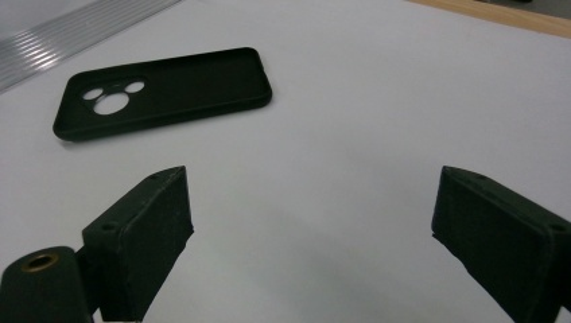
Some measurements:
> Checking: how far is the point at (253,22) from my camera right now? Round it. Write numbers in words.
thirty-three centimetres
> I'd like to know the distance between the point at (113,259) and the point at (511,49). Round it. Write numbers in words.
thirty-five centimetres
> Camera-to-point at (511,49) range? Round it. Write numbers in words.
twenty-seven centimetres
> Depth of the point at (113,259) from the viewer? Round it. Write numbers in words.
six centimetres
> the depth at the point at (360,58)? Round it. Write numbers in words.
twenty-seven centimetres
